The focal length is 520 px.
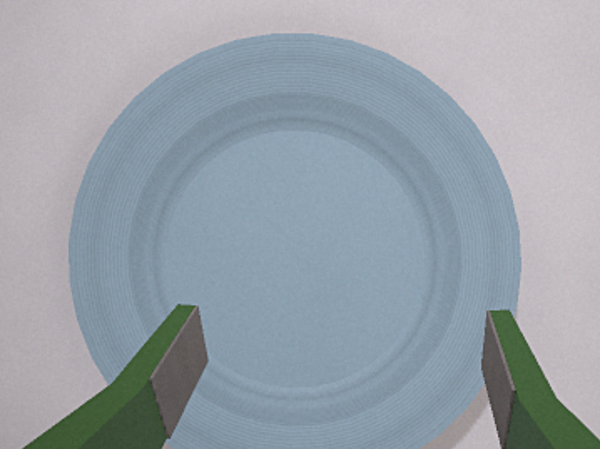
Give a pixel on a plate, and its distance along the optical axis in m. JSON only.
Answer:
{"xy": [300, 252], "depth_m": 0.235}

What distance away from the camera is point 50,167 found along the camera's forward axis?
240mm

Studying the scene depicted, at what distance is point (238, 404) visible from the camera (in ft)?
0.740

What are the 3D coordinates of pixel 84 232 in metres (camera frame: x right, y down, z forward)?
(-0.097, 0.005, 0.224)

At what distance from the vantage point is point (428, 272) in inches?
9.22

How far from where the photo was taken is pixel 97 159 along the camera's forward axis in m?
0.225

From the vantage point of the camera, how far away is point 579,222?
24.2 centimetres

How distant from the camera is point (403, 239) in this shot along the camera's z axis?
0.774 feet

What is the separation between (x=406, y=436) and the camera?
0.220 metres

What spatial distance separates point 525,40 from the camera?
24.8cm
